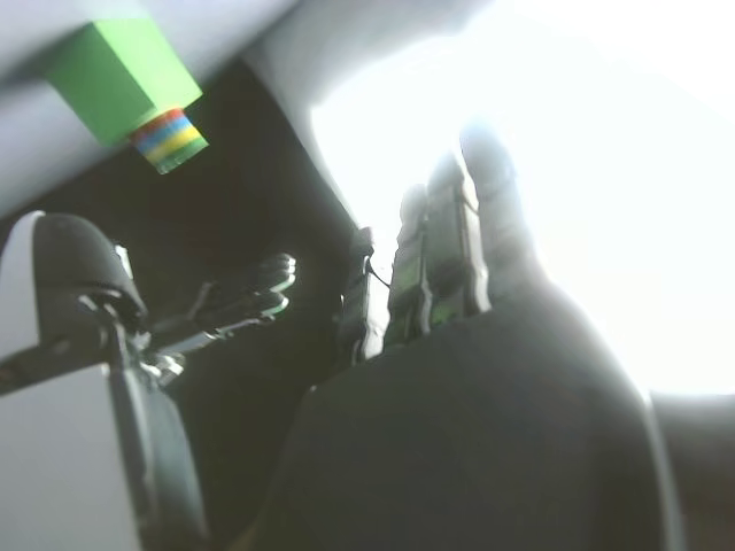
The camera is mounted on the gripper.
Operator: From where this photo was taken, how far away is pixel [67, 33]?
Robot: 22.3 centimetres.
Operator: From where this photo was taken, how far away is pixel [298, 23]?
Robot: 50.3 centimetres.
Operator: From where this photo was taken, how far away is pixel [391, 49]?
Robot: 47.4 centimetres.
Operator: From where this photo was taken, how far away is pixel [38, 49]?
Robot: 22.0 centimetres.
